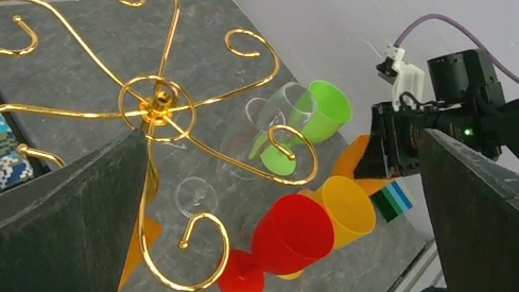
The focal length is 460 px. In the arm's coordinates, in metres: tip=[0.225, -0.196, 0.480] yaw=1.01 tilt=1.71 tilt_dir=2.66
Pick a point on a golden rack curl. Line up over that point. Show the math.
Golden rack curl: pixel (157, 106)
Where the gripper would land: below the picture
Offset right in the picture: about -0.021 m
Offset up in the picture: about 0.132 m
Picture right, in the arm's axes = (cos(yaw), sin(yaw)) = (cos(1.01), sin(1.01)) = (0.532, 0.847)
Picture up, in the arm's axes = (-sin(yaw), cos(yaw)) = (-0.847, 0.532)
Move = offset right * picture right + offset up * picture up = -0.021 * (0.532, 0.847) + 0.132 * (-0.847, 0.532) = (-0.123, 0.052) m
Goal = tip + move = (0.225, -0.196) + (-0.123, 0.052) = (0.102, -0.144) m
Distance to move = sqrt((-0.123)^2 + 0.052^2) = 0.134 m
Already lined up (within 0.02 m)? 0.134 >= 0.02, so no
